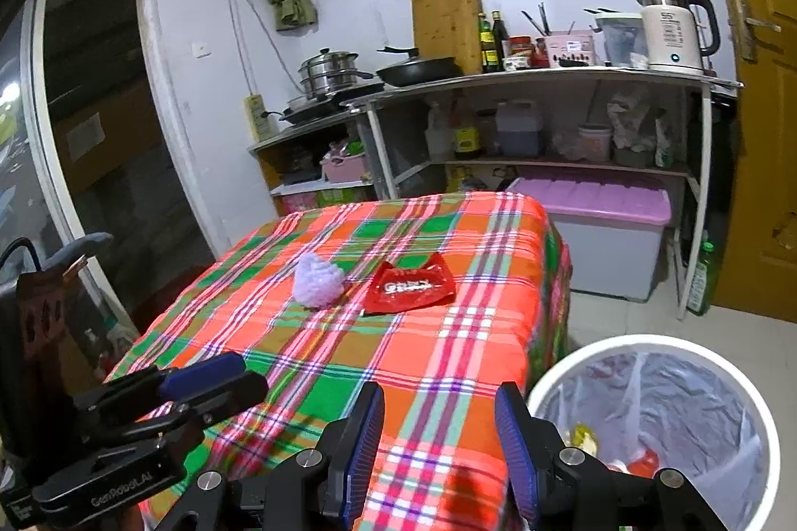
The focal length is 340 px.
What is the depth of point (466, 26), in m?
0.96
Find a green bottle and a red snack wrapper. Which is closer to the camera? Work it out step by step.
Green bottle: at (707, 265), depth ≈ 77.1 cm
Red snack wrapper: at (394, 290), depth ≈ 36.3 cm
Depths: 36.3 < 77.1
Closer to the camera: red snack wrapper
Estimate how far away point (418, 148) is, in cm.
126.3
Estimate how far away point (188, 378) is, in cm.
15.9
